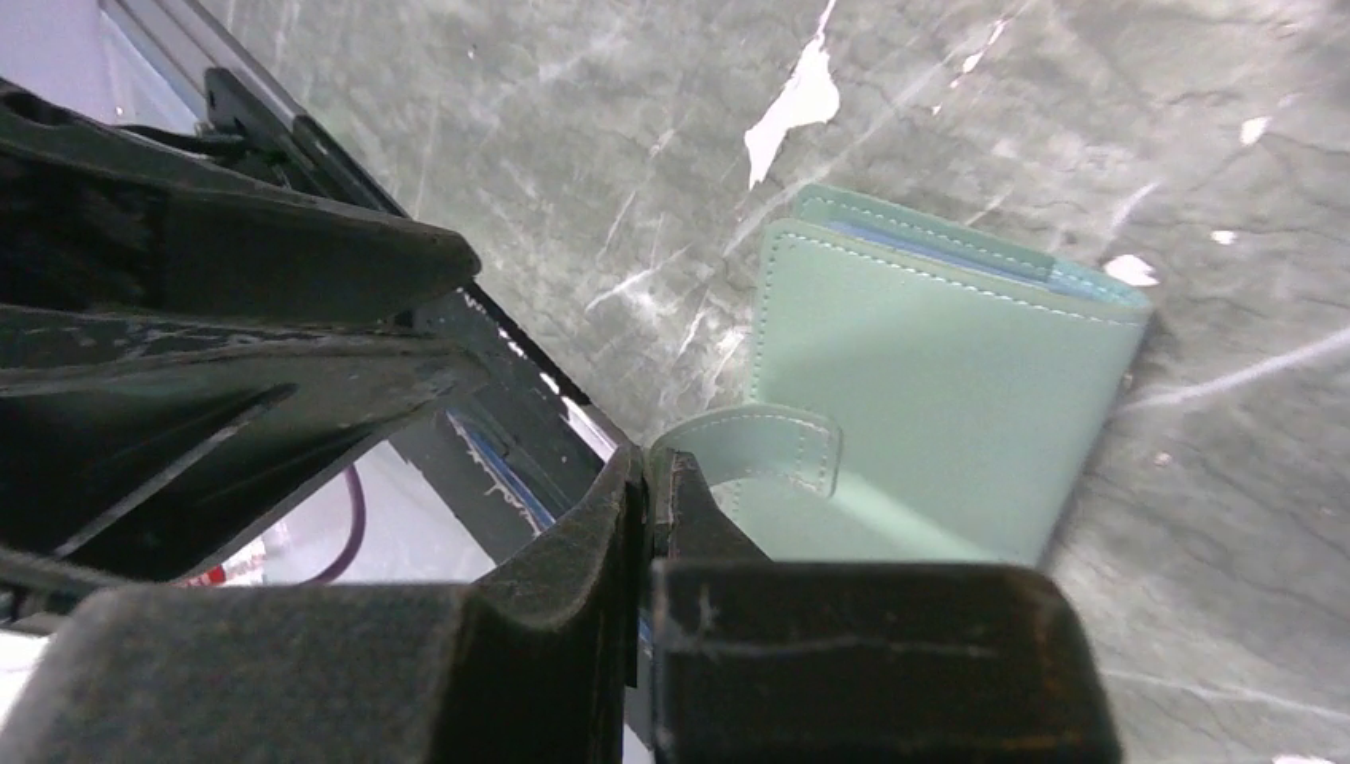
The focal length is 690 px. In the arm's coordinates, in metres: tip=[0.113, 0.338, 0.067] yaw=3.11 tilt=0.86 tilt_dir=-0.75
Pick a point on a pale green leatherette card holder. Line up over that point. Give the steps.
Pale green leatherette card holder: pixel (944, 349)
Going straight down, the gripper lands at: (721, 435)
Offset right in the image ≈ 0.043 m
Offset up in the image ≈ 0.025 m
Image right, in the arm's axes = (cos(yaw), sin(yaw)) = (cos(3.11), sin(3.11)) = (-1.000, 0.032)
Image up, in the arm's axes = (-sin(yaw), cos(yaw)) = (-0.032, -1.000)
Move = offset right * image right + offset up * image up = 0.043 * (-1.000, 0.032) + 0.025 * (-0.032, -1.000) = (-0.044, -0.024) m
Target = tip + move = (0.113, 0.338) + (-0.044, -0.024) = (0.069, 0.314) m
Length of the move = sqrt((-0.044)^2 + (-0.024)^2) = 0.050 m
Lined up already (within 0.02 m)? 0.050 >= 0.02, so no
